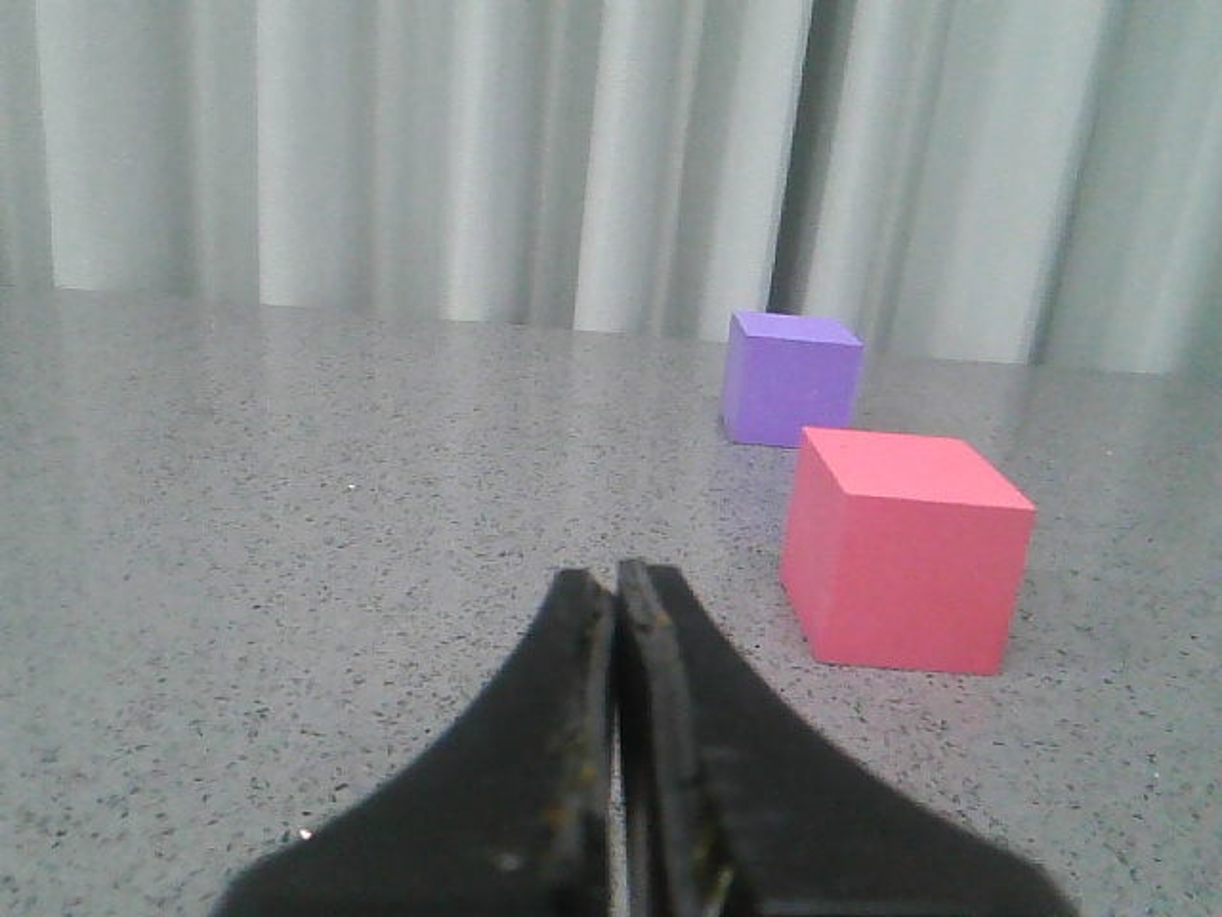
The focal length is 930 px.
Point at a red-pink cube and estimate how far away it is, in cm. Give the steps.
Pixel: (905, 533)
Endpoints: (785, 539), (1024, 563)
Span in the image = sqrt((1024 - 785)^2 + (563 - 539)^2) = 240 px
Physical span: about 8.2 cm
Distance = focal length * physical span / span in the image = 930 * 8.2 / 240 = 31.8 cm
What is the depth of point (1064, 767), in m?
0.27
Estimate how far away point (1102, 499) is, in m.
0.47
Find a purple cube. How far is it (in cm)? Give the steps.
Pixel: (791, 363)
Endpoints: (724, 374), (855, 386)
Span in the image = sqrt((855 - 724)^2 + (386 - 374)^2) = 132 px
Physical span: about 7.1 cm
Distance = focal length * physical span / span in the image = 930 * 7.1 / 132 = 50.0 cm
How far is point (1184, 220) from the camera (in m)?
0.71
